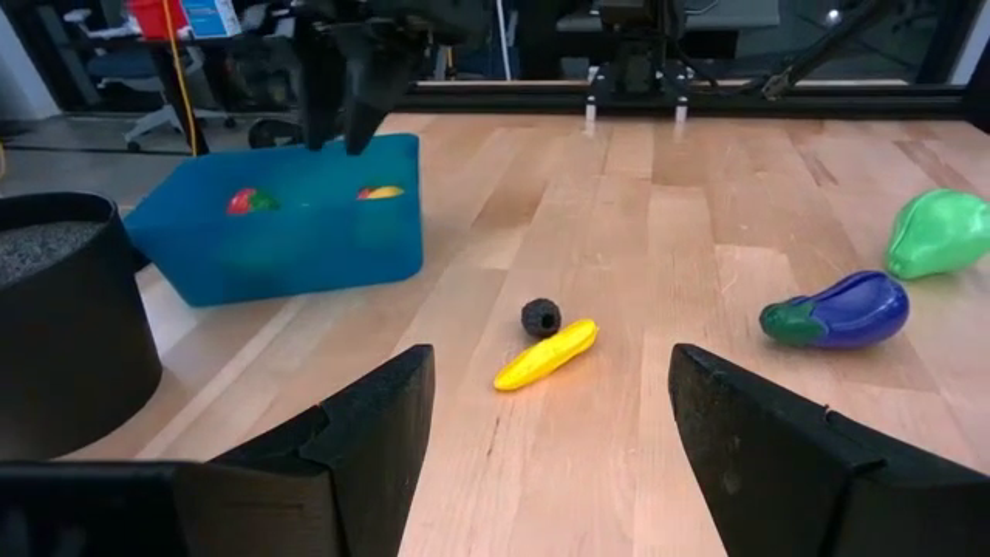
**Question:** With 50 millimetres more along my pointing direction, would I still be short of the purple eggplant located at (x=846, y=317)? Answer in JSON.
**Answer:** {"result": true}

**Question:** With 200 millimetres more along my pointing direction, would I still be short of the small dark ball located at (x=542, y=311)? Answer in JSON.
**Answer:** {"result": false}

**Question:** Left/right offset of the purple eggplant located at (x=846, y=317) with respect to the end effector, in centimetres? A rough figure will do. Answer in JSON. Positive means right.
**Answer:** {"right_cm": 16}

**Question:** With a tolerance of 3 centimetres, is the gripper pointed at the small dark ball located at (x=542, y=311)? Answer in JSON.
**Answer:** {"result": false}

